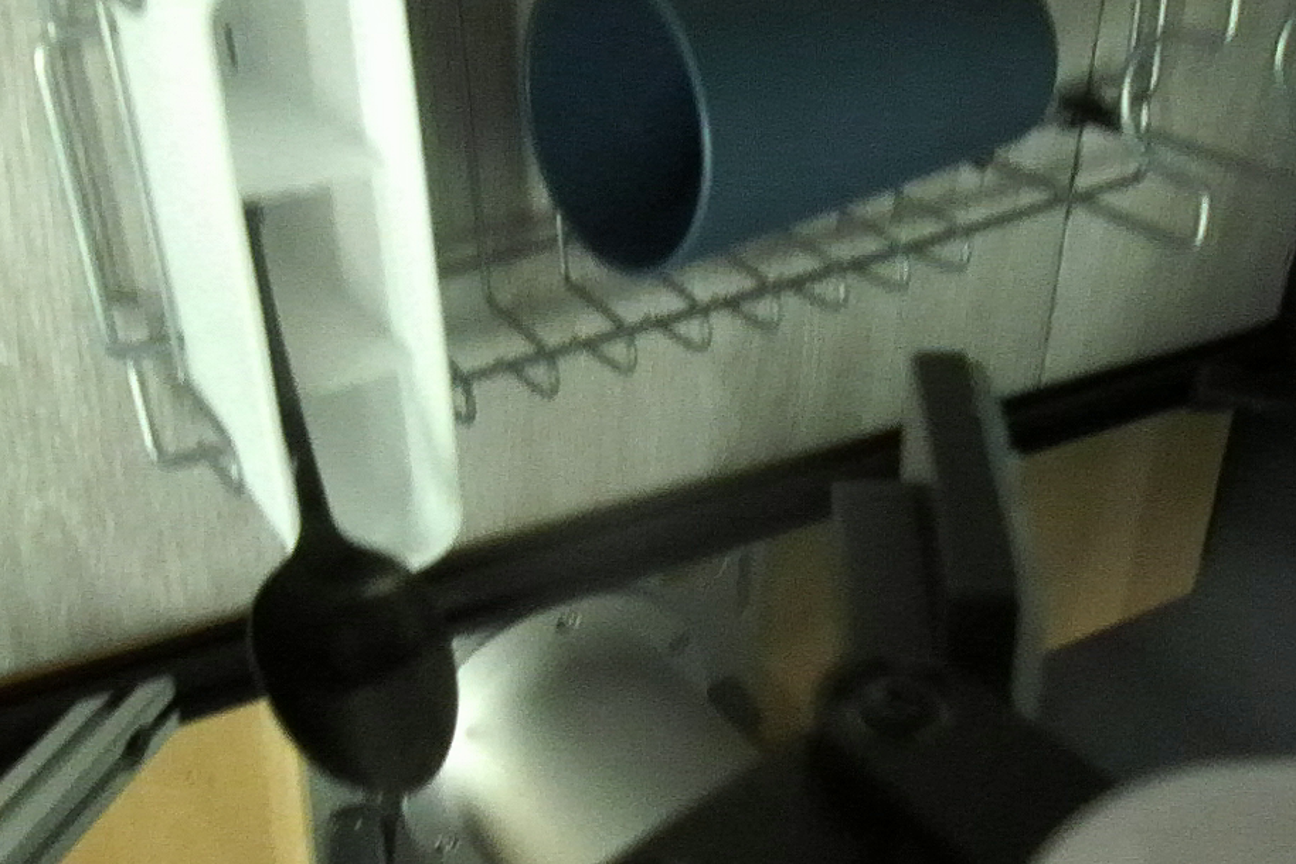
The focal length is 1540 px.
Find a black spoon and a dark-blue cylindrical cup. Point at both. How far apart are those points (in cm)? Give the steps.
Black spoon: at (356, 656), depth ≈ 32.0 cm
Dark-blue cylindrical cup: at (788, 97), depth ≈ 40.2 cm
Difference in the image plane ≈ 16.0 cm
Depth difference = 40.2 - 32.0 = 8.2 cm
Total distance = sqrt(difference in the image plane^2 + depth difference^2) = sqrt(16.0^2 + 8.2^2) = 18.0 cm
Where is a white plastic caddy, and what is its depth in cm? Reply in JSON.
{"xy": [410, 242], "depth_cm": 35.3}
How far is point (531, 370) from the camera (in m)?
0.508
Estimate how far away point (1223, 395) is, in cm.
70.1
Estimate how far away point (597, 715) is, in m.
0.510
